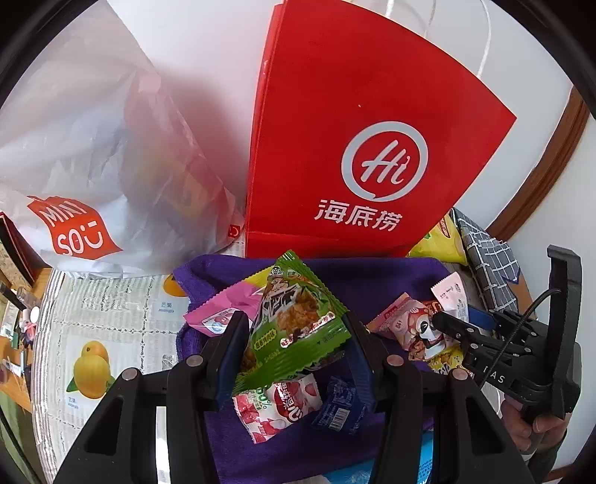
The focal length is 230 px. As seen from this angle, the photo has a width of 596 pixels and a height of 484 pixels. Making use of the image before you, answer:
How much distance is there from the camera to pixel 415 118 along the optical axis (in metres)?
0.136

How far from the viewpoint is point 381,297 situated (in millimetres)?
276

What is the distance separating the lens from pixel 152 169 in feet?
0.426

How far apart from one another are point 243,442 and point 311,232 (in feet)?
0.696

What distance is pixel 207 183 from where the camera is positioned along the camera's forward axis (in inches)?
8.11

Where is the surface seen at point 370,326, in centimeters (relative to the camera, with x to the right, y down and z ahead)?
(8.9, 7.8, 24.6)

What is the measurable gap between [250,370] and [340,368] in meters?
0.145

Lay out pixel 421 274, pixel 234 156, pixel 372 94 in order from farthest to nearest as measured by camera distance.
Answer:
pixel 421 274
pixel 234 156
pixel 372 94

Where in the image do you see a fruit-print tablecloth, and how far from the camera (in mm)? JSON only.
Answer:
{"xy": [112, 328], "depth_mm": 180}

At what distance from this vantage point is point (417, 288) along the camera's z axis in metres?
0.291

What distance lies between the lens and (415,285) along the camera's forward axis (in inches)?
11.53

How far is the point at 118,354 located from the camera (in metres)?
0.167

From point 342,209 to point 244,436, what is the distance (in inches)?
8.82

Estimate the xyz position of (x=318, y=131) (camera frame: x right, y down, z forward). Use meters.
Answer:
(0.018, -0.093, 0.149)

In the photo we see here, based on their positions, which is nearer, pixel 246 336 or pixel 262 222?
pixel 246 336

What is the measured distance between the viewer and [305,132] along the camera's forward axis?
0.487ft

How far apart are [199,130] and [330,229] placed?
195 mm

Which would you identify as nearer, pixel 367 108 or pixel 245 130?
pixel 367 108
